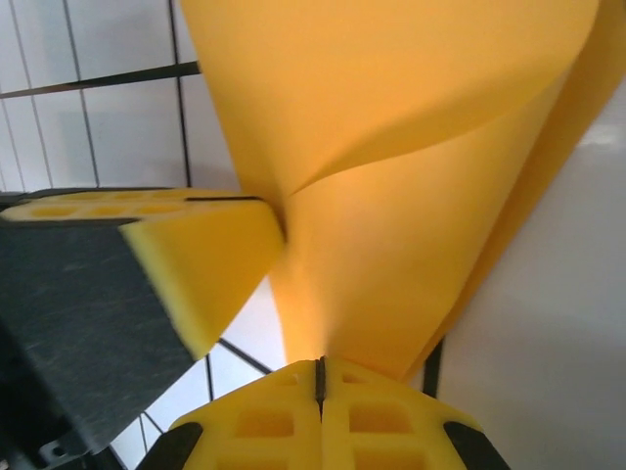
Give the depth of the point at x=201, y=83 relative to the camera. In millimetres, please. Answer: 123 mm
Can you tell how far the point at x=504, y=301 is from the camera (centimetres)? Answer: 7.3 cm
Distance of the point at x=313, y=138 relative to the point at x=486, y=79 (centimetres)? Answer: 4.2 cm
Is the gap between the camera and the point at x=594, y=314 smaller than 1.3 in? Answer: nope
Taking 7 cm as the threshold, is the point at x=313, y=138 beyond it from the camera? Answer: yep
